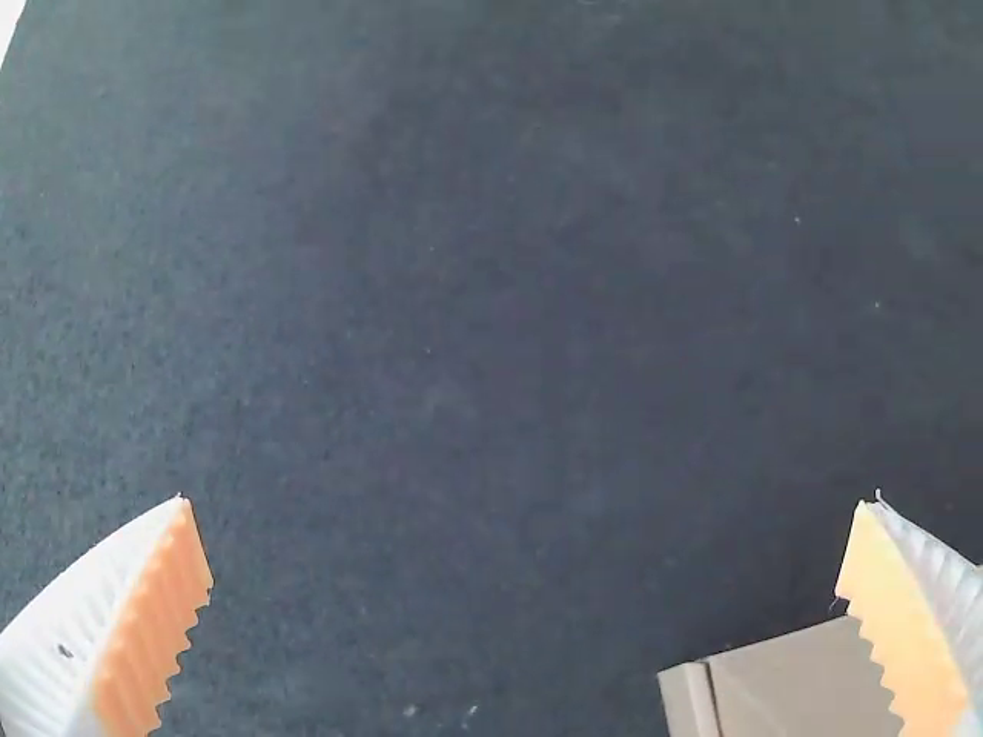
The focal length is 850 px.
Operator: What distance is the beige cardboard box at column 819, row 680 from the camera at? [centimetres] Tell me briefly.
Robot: Roughly 23.7 cm from the viewpoint.
